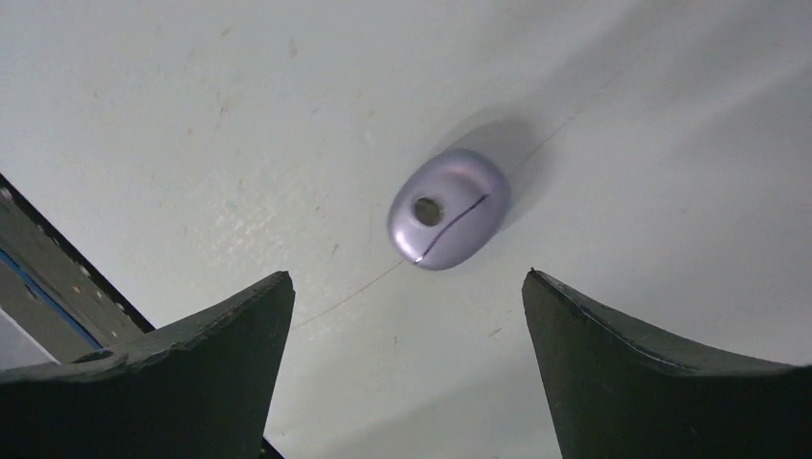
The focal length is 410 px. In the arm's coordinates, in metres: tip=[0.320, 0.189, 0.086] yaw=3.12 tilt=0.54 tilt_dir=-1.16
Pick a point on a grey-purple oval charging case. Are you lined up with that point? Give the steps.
Grey-purple oval charging case: at (452, 200)
Going straight down, the gripper lands at: (435, 227)
Error right in the picture ≈ 0.008 m
Error up in the picture ≈ 0.014 m
Picture right, in the arm's axes = (cos(yaw), sin(yaw)) = (cos(3.12), sin(3.12)) = (-1.000, 0.022)
Picture up, in the arm's axes = (-sin(yaw), cos(yaw)) = (-0.022, -1.000)
Move = error right * picture right + error up * picture up = 0.008 * (-1.000, 0.022) + 0.014 * (-0.022, -1.000) = (-0.008, -0.014) m
Goal = tip + move = (0.320, 0.189) + (-0.008, -0.014) = (0.312, 0.175) m
Distance to move = sqrt((-0.008)^2 + (-0.014)^2) = 0.016 m
Lined up (within 0.02 m)? 0.016 < 0.02, so yes
